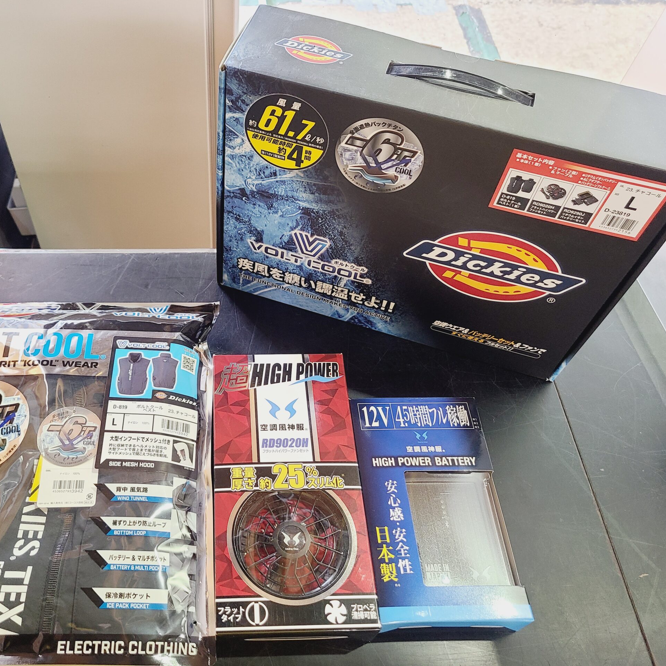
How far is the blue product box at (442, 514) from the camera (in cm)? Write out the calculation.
Edges: (425, 397), (457, 627)
Physical size ≈ 21.6 cm
Size in pixels = √((457 − 425)² + (627 − 397)²) = 232 px
Focal length ≈ 670 px
Distance from the camera = focal length × physical size / size in pixels = 670 × 21.6 / 232 = 62.4 cm
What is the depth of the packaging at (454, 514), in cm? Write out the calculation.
Edges: (426, 397), (457, 627)
Physical size ≈ 21.5 cm
Size in pixels = √((457 − 426)² + (627 − 397)²) = 232 px
Distance from the camera = focal length × physical size / size in pixels = 670 × 21.5 / 232 = 62.1 cm
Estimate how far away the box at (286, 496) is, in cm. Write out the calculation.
Edges: (293, 353), (297, 639)
Physical size ≈ 26.8 cm
Size in pixels = √((297 − 293)² + (639 − 353)²) = 286 px
Distance from the camera = focal length × physical size / size in pixels = 670 × 26.8 / 286 = 62.8 cm
